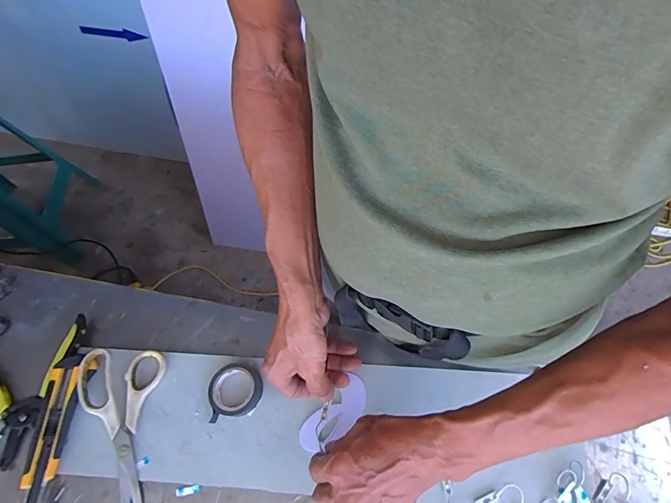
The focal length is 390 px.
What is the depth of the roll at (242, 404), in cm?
45.5
